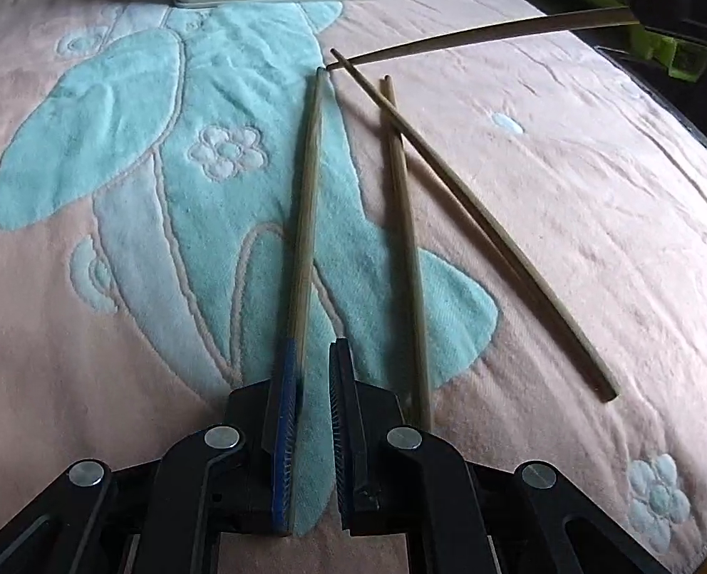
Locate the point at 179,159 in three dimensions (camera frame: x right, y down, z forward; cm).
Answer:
(-8.0, -5.8, 18.5)

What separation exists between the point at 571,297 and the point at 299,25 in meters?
0.266

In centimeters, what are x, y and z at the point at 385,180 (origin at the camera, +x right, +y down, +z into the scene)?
(1.5, -4.9, 20.0)

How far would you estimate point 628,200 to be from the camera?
235mm

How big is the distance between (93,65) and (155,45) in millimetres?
45

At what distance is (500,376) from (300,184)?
116 mm

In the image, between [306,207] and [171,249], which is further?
[306,207]

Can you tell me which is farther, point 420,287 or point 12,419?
point 420,287

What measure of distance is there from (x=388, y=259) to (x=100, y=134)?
0.154 metres

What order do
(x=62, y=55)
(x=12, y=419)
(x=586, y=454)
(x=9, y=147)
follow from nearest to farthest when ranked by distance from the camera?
(x=12, y=419) → (x=586, y=454) → (x=9, y=147) → (x=62, y=55)

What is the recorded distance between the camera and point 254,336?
0.145m

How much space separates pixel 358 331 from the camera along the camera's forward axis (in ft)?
0.502

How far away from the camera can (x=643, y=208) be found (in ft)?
0.771

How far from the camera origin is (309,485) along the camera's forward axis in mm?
120

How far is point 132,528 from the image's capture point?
63 millimetres

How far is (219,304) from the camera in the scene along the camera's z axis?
149mm

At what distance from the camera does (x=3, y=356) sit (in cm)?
11.5

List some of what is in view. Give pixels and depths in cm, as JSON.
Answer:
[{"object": "chopsticks", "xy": [306, 209], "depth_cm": 17.8}]
